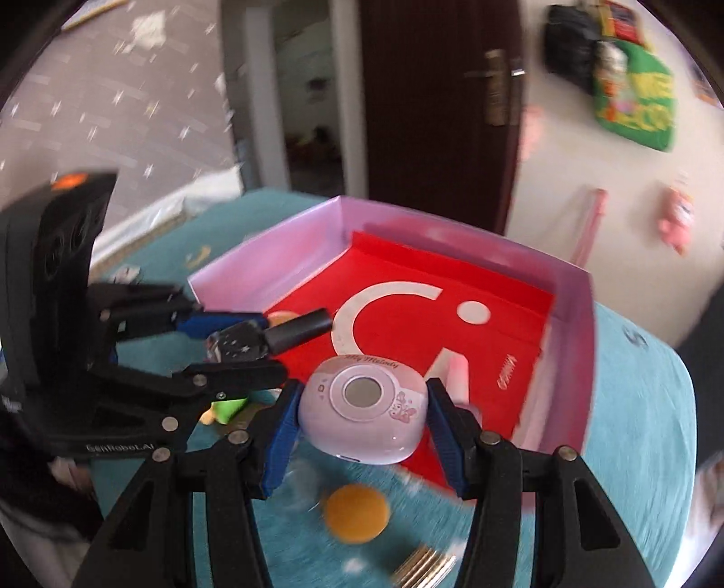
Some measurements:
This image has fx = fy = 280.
Looking at this photo, what's the depth of pixel [178, 109]? -> Depth: 45 centimeters.
Looking at this photo, what's the depth of pixel [316, 360]? -> Depth: 23 centimeters.
Looking at this photo, what's the depth of pixel [526, 282]? -> Depth: 24 centimeters.
Looking at this photo, what's the depth of pixel [182, 430]? -> Depth: 8 centimeters.
Looking at this photo, what's the depth of pixel [354, 81]? -> Depth: 103 centimeters.
Looking at this photo, what's the depth of pixel [312, 391]? -> Depth: 10 centimeters.
